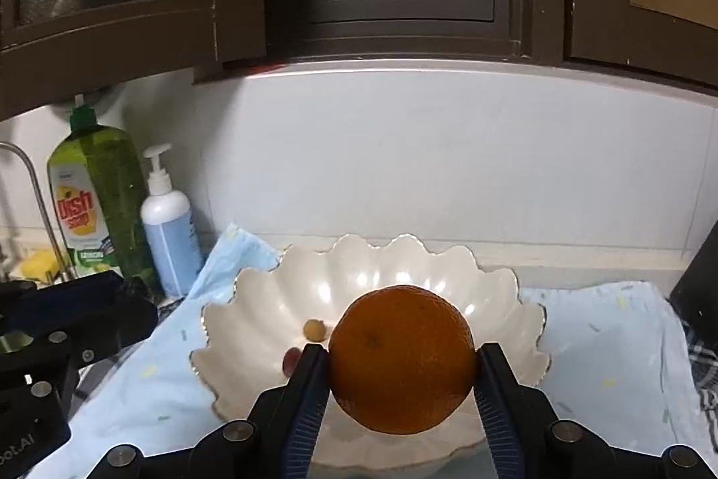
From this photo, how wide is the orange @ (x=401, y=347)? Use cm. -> 4.1
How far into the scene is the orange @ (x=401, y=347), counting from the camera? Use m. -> 0.107
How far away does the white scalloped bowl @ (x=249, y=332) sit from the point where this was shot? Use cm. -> 35.0
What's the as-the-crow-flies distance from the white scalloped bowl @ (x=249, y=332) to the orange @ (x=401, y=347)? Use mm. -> 285
